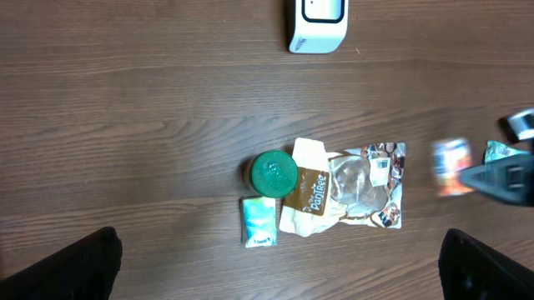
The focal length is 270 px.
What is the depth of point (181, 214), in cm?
42.0
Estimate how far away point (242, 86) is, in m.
0.459
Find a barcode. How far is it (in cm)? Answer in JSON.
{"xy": [382, 162], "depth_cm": 48.8}
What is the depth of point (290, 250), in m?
0.452
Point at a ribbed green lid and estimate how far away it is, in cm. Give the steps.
Position in the image: (273, 170)
Endpoints: (250, 173), (297, 173)
Apparent span = 297 - 250 = 47 px
True span ~ 6.4 cm
Distance = focal length * true span / apparent span = 270 * 6.4 / 47 = 36.8 cm
